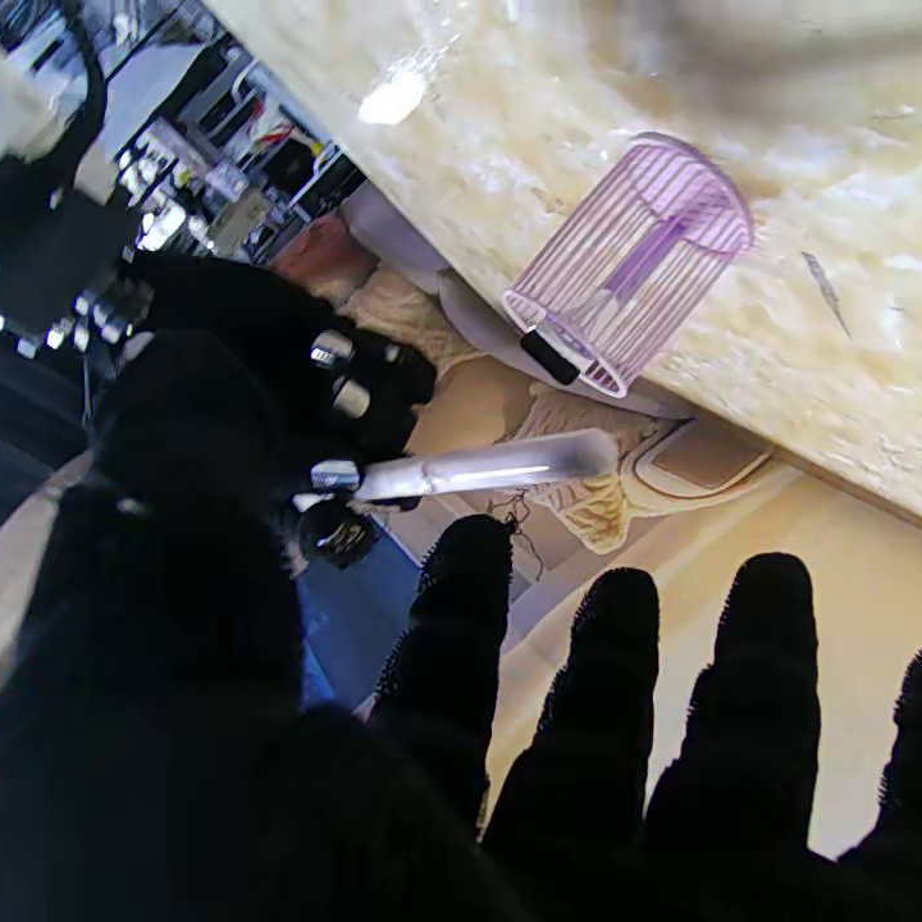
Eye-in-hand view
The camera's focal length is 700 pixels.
### Quick question, how long is the holder seen at (633,264), in cm?
11.8

### How wide does the holder seen at (633,264) measure, in cm?
7.8

